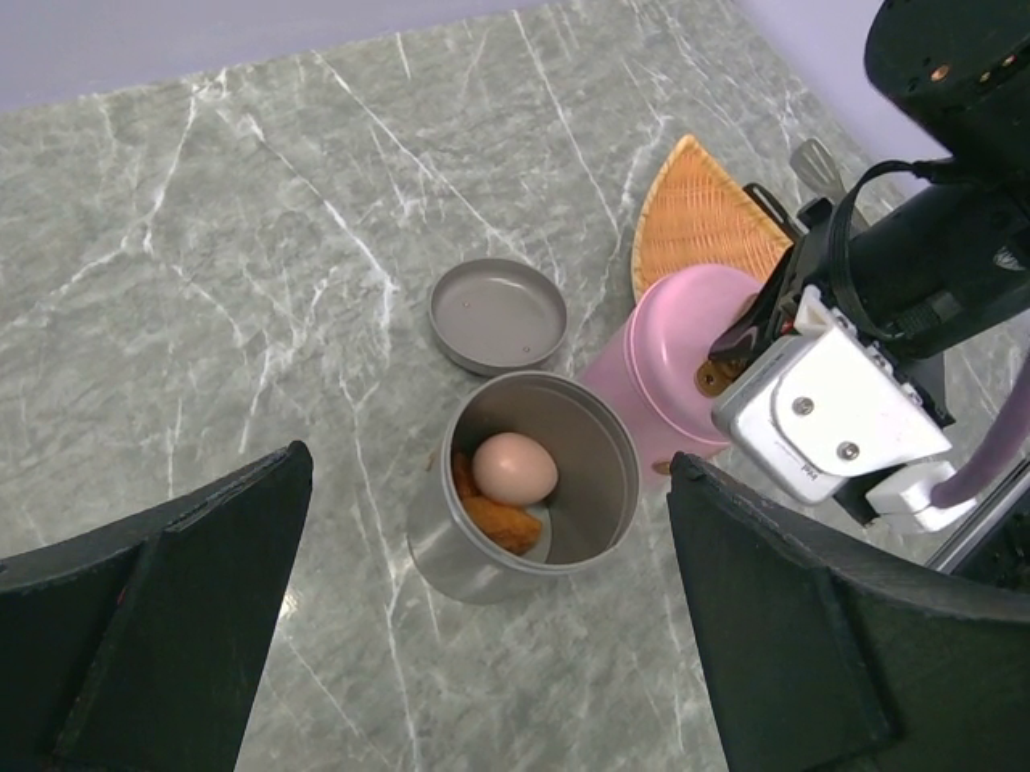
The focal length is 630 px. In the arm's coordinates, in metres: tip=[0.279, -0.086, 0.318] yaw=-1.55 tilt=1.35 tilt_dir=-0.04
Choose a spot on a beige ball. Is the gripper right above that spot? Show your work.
Beige ball: at (515, 468)
Where the gripper would land: (388, 616)
Error right in the picture ≈ 0.065 m
Error up in the picture ≈ 0.084 m
Picture right, in the arm's axes = (cos(yaw), sin(yaw)) = (cos(-1.55), sin(-1.55)) = (0.021, -1.000)
Picture up, in the arm's axes = (-sin(yaw), cos(yaw)) = (1.000, 0.021)
Move = error right · picture right + error up · picture up = 0.065 · (0.021, -1.000) + 0.084 · (1.000, 0.021) = (0.085, -0.063) m
Goal = tip + move = (0.279, -0.086) + (0.085, -0.063) = (0.364, -0.149) m
Length of the move = √(0.085² + (-0.063)²) = 0.106 m
Lined up (within 0.02 m)? 0.106 ≥ 0.02, so no
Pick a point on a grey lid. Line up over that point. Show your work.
Grey lid: at (499, 312)
Where the gripper would land: (388, 616)
Error right in the picture ≈ 0.066 m
Error up in the picture ≈ 0.241 m
Picture right, in the arm's axes = (cos(yaw), sin(yaw)) = (cos(-1.55), sin(-1.55)) = (0.021, -1.000)
Picture up, in the arm's axes = (-sin(yaw), cos(yaw)) = (1.000, 0.021)
Move = error right · picture right + error up · picture up = 0.066 · (0.021, -1.000) + 0.241 · (1.000, 0.021) = (0.242, -0.061) m
Goal = tip + move = (0.279, -0.086) + (0.242, -0.061) = (0.521, -0.147) m
Length of the move = √(0.242² + (-0.061)²) = 0.250 m
Lined up to begin with (within 0.02 m)? 0.250 ≥ 0.02, so no
